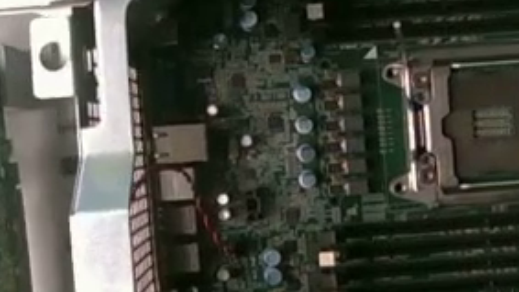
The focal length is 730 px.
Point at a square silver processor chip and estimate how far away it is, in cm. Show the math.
Position in the image: (492, 114)
Opposite edges: (484, 46), (494, 200)
Span in the image = √((494 − 484)² + (200 − 46)²) = 154 px
Actual span ≈ 7.5 cm
Distance from the camera = focal length × actual span ÷ span in the image = 730 × 7.5 ÷ 154 = 35.6 cm
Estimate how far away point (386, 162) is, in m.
0.35
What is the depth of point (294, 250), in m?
0.35
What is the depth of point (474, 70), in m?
0.35
